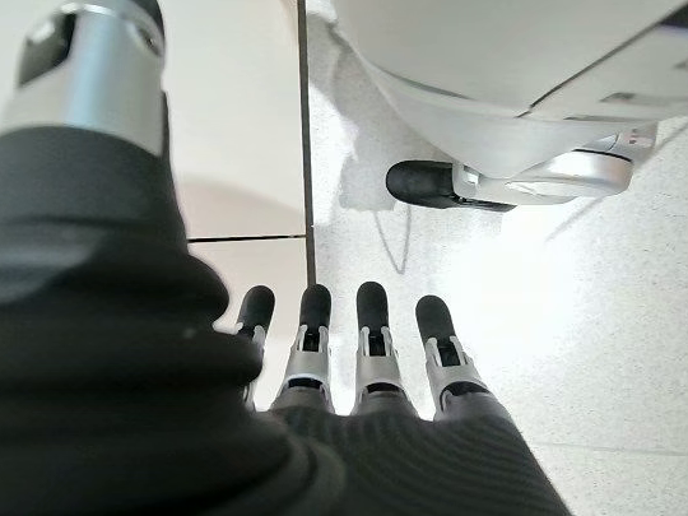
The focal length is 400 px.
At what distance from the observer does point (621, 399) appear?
58.0 centimetres

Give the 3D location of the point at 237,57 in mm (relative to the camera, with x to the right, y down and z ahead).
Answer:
(-106, -201, 381)

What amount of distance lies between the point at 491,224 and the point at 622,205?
0.170 meters

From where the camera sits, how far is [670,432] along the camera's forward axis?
1.893ft

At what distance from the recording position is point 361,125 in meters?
0.597

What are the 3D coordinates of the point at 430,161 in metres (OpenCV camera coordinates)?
(0.129, -0.145, 0.585)

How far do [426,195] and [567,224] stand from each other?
199 mm

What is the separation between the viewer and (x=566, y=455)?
59.0cm

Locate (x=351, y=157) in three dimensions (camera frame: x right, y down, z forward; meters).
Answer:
(0.011, -0.157, 0.601)

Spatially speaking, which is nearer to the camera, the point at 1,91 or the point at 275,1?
the point at 1,91

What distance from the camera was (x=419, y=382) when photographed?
598mm

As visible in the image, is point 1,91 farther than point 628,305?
No

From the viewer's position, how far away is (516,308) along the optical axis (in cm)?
58.8

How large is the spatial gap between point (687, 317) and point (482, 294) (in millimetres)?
258

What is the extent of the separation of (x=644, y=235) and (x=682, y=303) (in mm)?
101

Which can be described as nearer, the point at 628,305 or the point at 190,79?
the point at 190,79

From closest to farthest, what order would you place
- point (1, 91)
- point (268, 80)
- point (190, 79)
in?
point (1, 91) → point (190, 79) → point (268, 80)

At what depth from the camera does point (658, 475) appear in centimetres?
58.3

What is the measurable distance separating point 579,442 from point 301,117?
595 mm

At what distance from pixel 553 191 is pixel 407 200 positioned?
0.264 metres

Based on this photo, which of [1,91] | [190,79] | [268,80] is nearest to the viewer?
[1,91]

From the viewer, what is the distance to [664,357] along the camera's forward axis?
572 mm

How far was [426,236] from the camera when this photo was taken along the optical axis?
595 mm
